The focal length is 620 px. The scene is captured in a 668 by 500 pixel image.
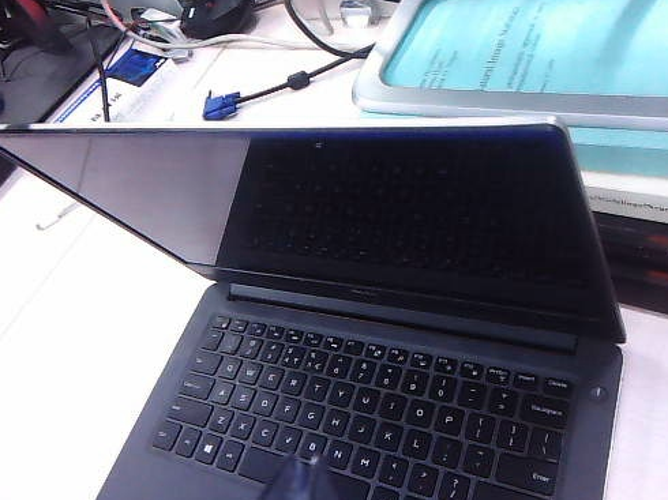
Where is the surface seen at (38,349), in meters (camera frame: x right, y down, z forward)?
(-0.269, 0.090, 0.589)

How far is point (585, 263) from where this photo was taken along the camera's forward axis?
0.271 meters

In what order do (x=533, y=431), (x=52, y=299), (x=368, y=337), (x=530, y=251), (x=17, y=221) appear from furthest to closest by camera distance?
(x=17, y=221) > (x=52, y=299) > (x=368, y=337) > (x=533, y=431) > (x=530, y=251)

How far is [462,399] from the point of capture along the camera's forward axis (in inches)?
14.84

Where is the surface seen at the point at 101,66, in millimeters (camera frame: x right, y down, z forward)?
(-294, -234, 798)

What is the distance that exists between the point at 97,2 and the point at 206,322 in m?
0.618

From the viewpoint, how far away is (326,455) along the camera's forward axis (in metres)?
0.396

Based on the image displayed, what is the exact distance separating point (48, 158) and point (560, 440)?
0.319m

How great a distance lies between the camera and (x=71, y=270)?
0.635 metres

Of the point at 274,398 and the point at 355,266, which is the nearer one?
the point at 355,266

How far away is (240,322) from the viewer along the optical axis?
0.485 m

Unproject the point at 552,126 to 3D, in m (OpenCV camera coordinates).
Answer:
(0.068, -0.038, 0.188)

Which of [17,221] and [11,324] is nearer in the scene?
[11,324]

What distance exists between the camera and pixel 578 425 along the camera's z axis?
0.343m

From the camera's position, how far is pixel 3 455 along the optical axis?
53.1 centimetres

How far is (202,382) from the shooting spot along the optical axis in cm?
46.8

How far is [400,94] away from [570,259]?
0.198 metres

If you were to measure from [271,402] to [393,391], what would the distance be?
0.088 meters

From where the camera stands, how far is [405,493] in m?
0.363

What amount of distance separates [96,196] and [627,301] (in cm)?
33.2

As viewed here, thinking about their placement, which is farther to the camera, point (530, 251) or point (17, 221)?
point (17, 221)

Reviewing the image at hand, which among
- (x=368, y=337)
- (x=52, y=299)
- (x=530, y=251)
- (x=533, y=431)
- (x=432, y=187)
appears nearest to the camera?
(x=432, y=187)
